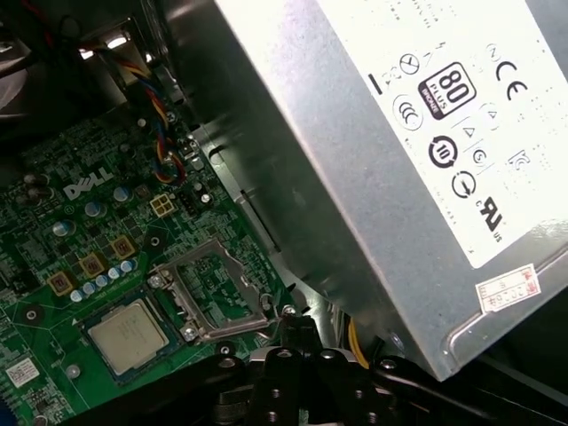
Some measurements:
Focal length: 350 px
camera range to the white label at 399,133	7.2 centimeters
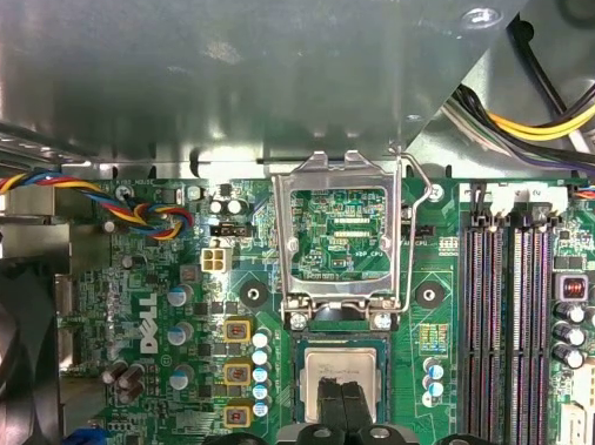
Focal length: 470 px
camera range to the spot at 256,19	7.2 centimeters
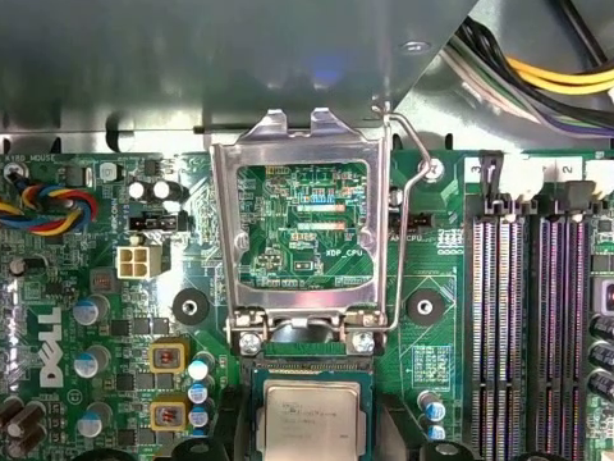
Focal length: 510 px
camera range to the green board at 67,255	16.1 centimeters
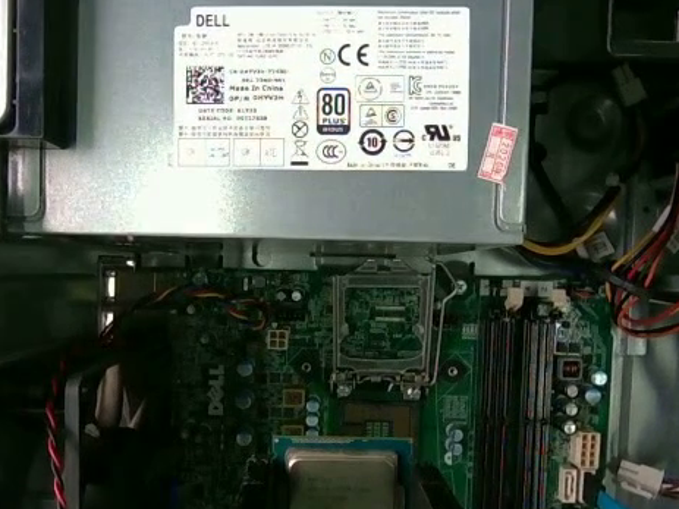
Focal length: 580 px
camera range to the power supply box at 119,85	15.6 centimeters
